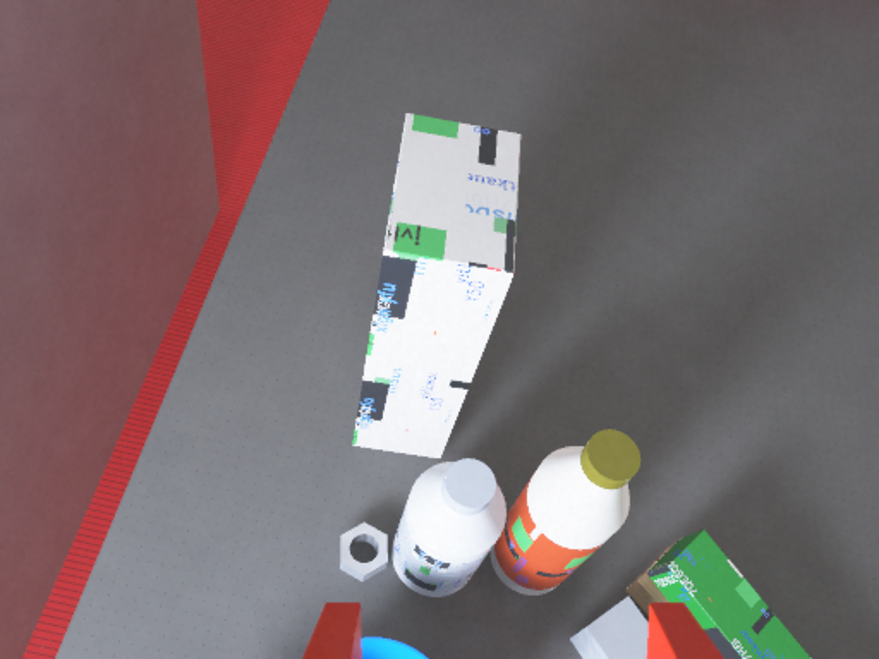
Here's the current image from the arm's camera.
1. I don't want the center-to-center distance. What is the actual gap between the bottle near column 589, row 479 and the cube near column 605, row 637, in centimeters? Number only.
3.3
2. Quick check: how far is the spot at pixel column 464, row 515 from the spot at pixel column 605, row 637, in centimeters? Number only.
14.5
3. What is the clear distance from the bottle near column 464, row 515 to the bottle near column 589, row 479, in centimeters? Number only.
1.0
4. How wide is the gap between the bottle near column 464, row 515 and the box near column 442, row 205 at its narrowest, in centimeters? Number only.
4.2
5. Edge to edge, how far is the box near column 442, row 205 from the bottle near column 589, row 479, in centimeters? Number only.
6.7
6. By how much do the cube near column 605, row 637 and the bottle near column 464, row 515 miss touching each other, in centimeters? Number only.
8.0
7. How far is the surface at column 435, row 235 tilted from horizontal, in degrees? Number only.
0
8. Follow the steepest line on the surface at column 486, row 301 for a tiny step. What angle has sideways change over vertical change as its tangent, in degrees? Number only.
0
